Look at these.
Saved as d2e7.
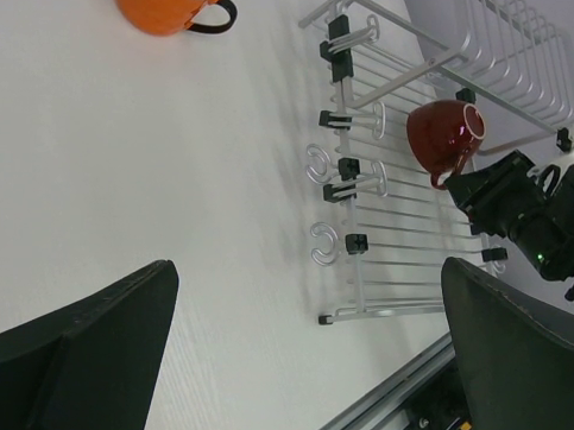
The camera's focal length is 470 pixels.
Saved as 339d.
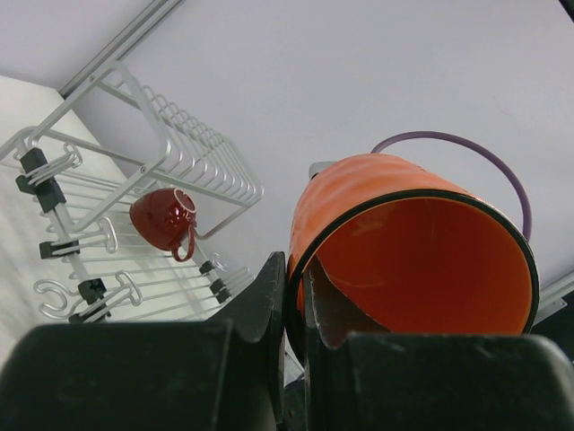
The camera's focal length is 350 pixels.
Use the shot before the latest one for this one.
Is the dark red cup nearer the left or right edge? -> right
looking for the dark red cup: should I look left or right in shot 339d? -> left
